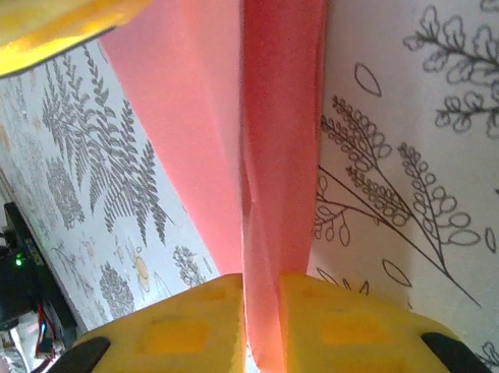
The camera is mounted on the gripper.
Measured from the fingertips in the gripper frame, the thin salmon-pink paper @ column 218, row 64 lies 1.0 cm to the left, 5.1 cm up and 1.4 cm forward.
